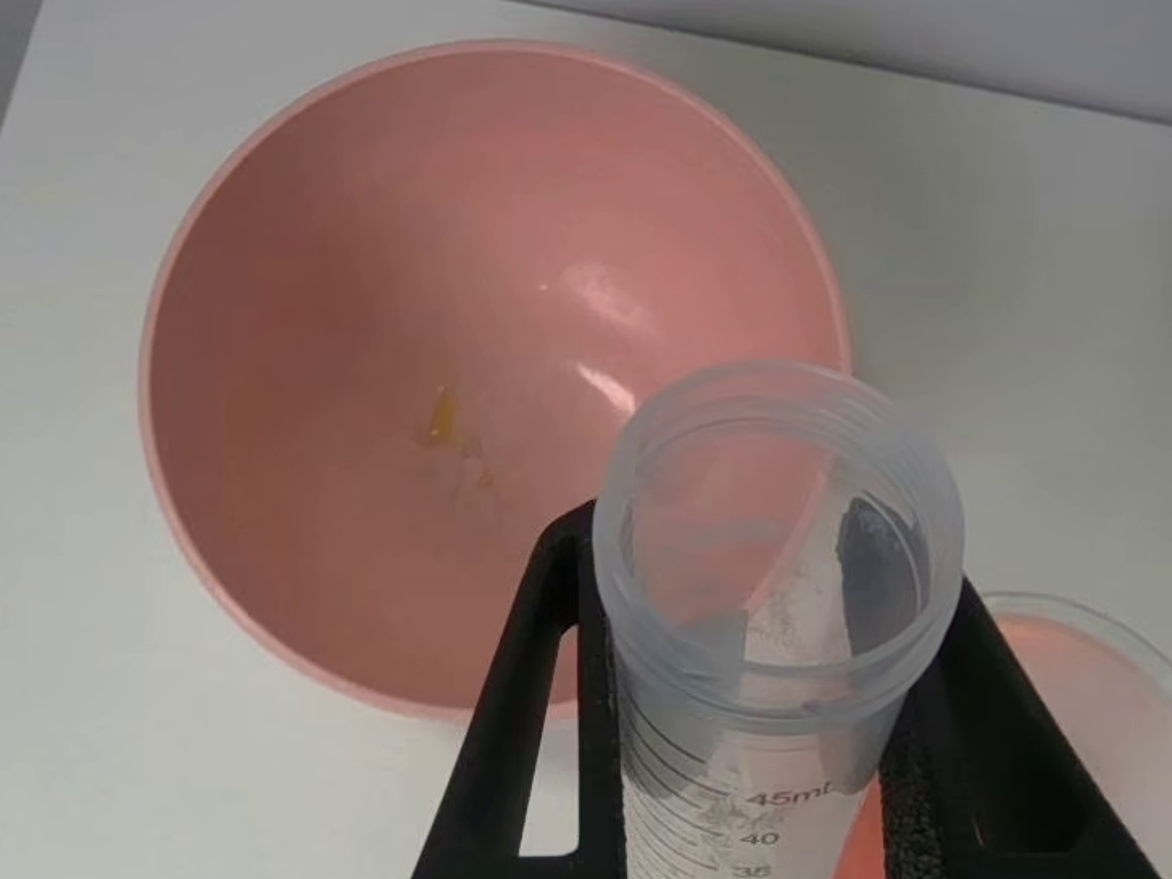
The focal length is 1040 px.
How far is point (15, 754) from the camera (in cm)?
28.3
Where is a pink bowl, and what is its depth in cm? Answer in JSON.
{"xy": [500, 236], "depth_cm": 27.1}
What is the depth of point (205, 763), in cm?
28.3
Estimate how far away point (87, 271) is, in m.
0.299
